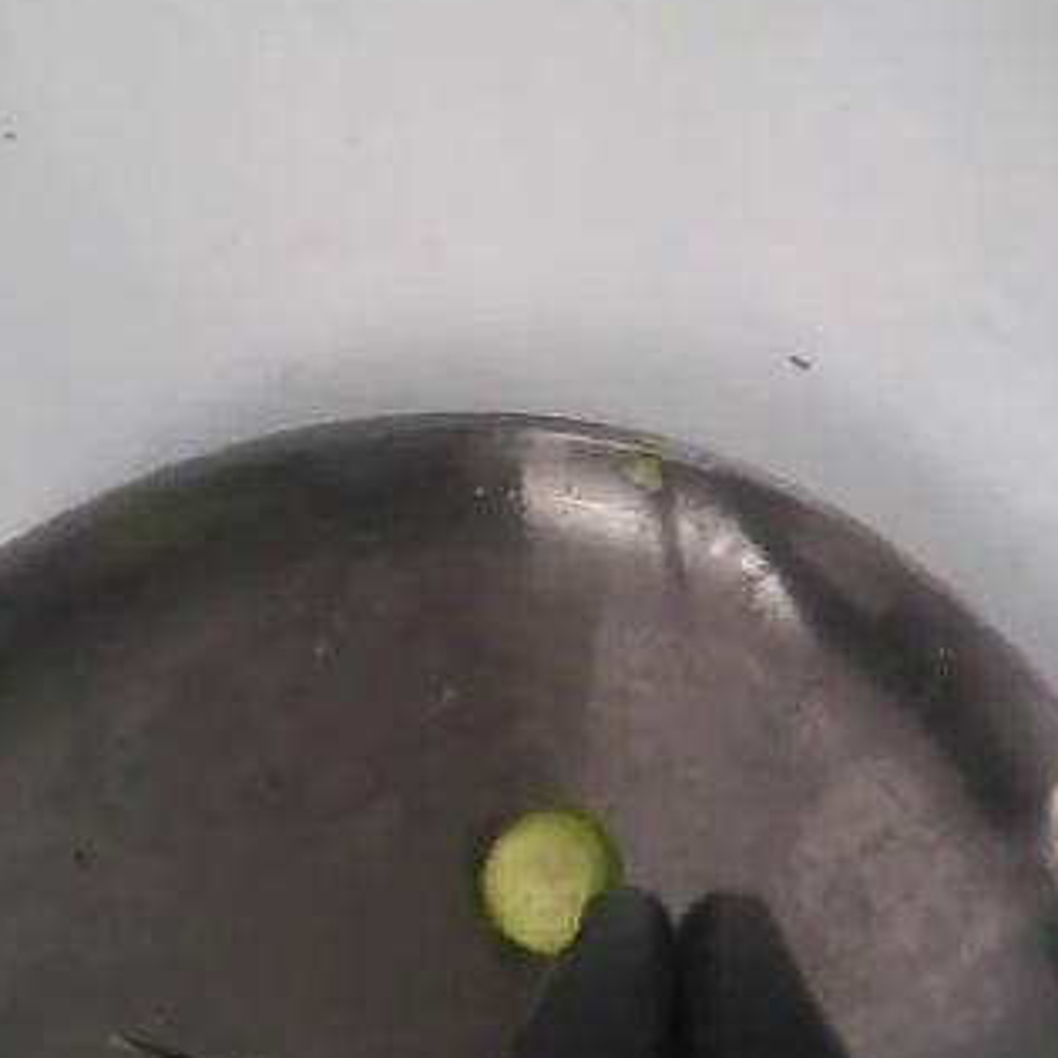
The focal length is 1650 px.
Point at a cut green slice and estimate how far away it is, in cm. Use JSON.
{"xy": [549, 878], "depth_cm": 26.0}
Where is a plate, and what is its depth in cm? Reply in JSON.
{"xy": [260, 649], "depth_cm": 26.2}
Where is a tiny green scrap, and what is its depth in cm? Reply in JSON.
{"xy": [643, 465], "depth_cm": 29.5}
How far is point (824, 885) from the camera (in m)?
0.293
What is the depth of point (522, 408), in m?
0.299
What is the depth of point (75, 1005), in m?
0.234
